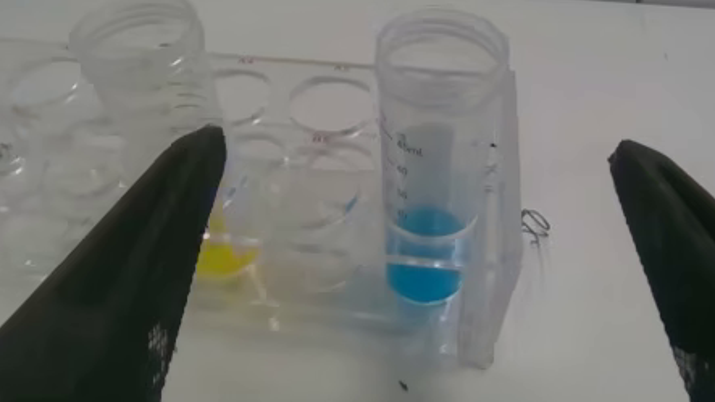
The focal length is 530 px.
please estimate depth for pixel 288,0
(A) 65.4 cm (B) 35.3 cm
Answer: (B)
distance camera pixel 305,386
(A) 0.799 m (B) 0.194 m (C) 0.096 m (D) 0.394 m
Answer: (B)
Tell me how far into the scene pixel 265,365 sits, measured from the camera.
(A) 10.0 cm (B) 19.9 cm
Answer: (B)
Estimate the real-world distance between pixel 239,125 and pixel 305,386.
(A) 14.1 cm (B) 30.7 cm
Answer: (A)
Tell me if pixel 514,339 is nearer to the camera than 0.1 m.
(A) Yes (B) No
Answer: (B)
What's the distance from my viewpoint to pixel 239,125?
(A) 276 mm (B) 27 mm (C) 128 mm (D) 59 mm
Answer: (A)
